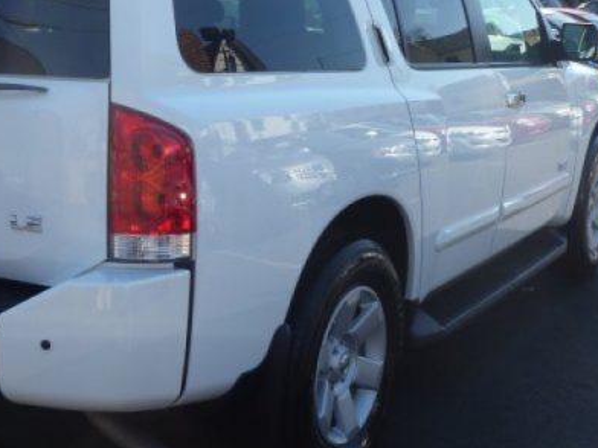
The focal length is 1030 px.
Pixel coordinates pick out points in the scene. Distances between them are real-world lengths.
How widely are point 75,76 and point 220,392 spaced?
988 mm

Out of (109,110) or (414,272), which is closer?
(109,110)

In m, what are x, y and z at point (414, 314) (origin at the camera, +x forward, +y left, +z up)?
(4.12, -0.44, -0.35)

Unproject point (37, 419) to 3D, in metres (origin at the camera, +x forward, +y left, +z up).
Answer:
(3.82, 0.98, -0.73)

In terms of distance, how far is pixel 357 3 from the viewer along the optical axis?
3704 millimetres

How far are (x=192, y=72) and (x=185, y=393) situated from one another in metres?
0.89

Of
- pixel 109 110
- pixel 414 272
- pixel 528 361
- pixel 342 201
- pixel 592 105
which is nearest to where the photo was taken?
pixel 109 110

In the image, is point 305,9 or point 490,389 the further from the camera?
point 490,389

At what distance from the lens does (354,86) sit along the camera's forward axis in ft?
11.6

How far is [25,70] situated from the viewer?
8.97 feet

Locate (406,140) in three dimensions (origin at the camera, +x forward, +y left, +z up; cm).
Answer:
(376, -38, 30)

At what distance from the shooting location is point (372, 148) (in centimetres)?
353

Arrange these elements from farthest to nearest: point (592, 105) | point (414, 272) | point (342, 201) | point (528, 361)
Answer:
point (592, 105)
point (528, 361)
point (414, 272)
point (342, 201)

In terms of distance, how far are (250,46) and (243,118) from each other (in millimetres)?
323

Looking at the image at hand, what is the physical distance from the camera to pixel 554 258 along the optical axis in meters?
5.37

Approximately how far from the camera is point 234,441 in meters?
3.80

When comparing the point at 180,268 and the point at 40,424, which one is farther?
the point at 40,424

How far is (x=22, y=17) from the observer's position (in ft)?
9.08

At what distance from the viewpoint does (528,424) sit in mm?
4212

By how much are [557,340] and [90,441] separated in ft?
8.17

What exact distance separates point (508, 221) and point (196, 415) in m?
2.22

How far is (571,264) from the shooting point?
6.20 meters

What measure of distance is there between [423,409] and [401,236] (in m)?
0.81
